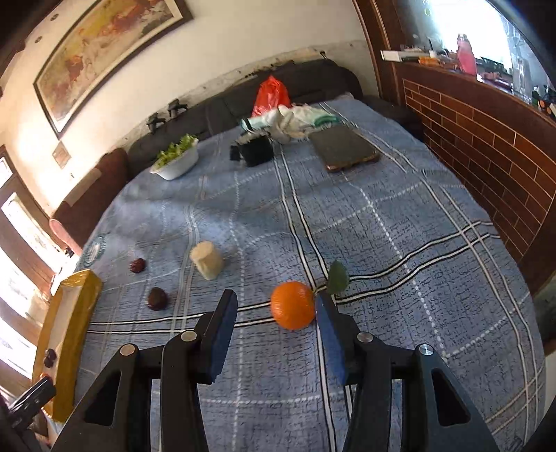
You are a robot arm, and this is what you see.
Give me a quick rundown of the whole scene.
A black two-fingered gripper is over a dark blue-grey surface with a round orange fruit between its fingers. A few small items are scattered on the surface, with a bowl of greenery and some dark objects further back. Behind that are a pale wall with framed pictures and a brick section on the right.
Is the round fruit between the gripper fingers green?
No, it's orange.
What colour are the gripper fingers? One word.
Black
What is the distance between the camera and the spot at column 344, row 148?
around 28.8 centimeters
